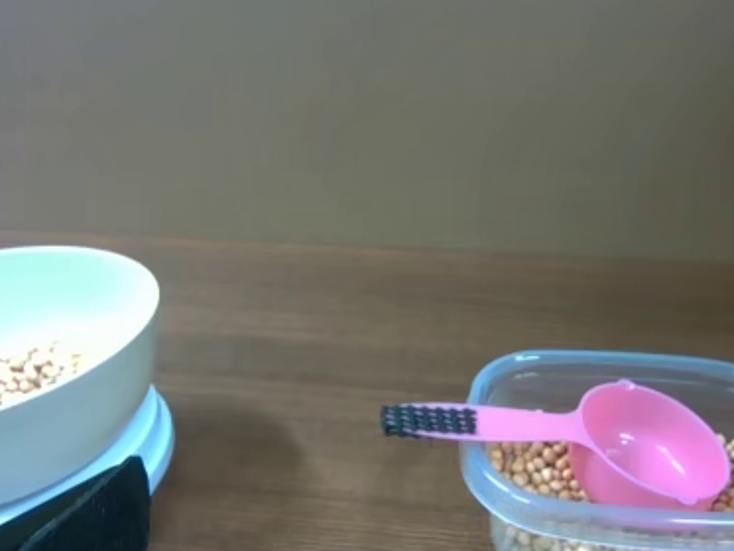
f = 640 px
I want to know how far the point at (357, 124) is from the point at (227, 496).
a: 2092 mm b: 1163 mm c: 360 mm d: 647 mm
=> c
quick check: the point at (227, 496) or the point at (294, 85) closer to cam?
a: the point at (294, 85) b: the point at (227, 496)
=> b
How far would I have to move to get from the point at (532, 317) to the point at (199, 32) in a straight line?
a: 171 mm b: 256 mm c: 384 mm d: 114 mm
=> c
